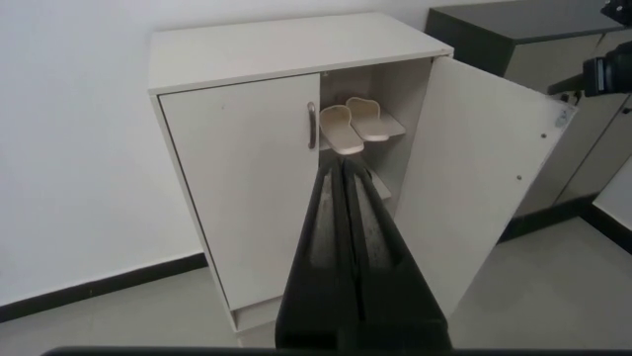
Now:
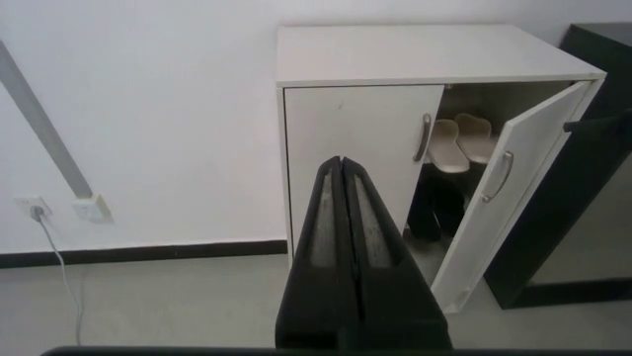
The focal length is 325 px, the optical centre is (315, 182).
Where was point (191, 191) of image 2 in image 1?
[94, 220]
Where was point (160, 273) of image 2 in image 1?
[76, 316]
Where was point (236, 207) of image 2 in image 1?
[151, 227]
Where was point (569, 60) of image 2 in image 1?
[425, 40]
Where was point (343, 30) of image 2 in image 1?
[222, 30]
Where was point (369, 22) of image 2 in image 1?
[249, 20]
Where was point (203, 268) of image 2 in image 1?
[127, 299]
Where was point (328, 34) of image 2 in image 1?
[206, 35]
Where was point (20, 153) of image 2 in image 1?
out of view
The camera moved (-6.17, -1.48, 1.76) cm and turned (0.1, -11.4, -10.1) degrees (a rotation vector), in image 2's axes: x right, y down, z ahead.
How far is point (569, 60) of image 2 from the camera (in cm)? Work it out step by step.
Same point in image 1: (425, 40)
Lens distortion: small
Corrected for the turn = (425, 40) rotated by (-0.1, 11.4, 10.1) degrees = (530, 56)
Shift in x = 530 - 569 = -39 px
Pixels from centre = 530 - 315 = 215 px
Depth = (focal length * move right - pixels from centre * move ahead) / shift = (325 * (-6.17) - 215 * 1.76) / (-39) = (-2005.25 - 378.4) / (-39) = -2383.65 / (-39) = 61.1 cm
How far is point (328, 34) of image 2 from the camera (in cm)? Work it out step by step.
Same point in image 1: (206, 35)
Lens distortion: small
Corrected for the turn = (206, 35) rotated by (-0.1, 11.4, 10.1) degrees = (300, 30)
Shift in x = 300 - 328 = -28 px
Pixels from centre = 300 - 315 = -15 px
Depth = (focal length * move right - pixels from centre * move ahead) / shift = (325 * (-6.17) - (-15) * 1.76) / (-28) = (-2005.25 - (-26.4)) / (-28) = -1978.85 / (-28) = 70.7 cm
